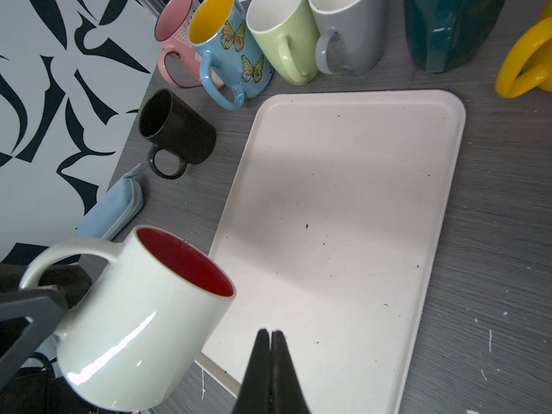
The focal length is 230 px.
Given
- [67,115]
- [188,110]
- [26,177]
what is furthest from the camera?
[67,115]

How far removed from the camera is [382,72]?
1.006 feet

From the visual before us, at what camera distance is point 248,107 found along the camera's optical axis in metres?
0.410

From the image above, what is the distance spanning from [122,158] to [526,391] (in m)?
0.733

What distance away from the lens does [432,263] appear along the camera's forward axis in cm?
22.4

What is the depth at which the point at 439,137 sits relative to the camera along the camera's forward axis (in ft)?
0.828

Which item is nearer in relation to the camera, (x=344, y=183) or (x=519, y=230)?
(x=519, y=230)

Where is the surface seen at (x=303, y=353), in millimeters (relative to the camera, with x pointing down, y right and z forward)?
(155, 30, 261)

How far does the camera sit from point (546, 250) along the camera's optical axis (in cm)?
19.5

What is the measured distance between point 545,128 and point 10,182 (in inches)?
33.37

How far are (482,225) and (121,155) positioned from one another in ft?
2.281

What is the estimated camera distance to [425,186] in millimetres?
246

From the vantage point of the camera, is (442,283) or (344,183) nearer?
(442,283)

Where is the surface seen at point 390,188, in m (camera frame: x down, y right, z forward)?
(-0.019, 0.129, 0.263)

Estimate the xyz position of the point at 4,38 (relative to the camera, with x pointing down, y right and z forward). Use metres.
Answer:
(-0.302, -0.515, 0.441)

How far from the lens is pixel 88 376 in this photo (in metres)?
0.123

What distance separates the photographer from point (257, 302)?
0.995 feet

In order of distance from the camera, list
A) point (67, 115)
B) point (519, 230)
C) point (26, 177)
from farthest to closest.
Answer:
point (67, 115)
point (26, 177)
point (519, 230)

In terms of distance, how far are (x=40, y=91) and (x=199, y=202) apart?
43.9 cm

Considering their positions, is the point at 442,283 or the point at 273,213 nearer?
the point at 442,283

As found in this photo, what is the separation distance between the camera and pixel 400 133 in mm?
273

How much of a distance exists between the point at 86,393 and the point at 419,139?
1.114 feet

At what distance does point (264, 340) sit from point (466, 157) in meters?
0.269
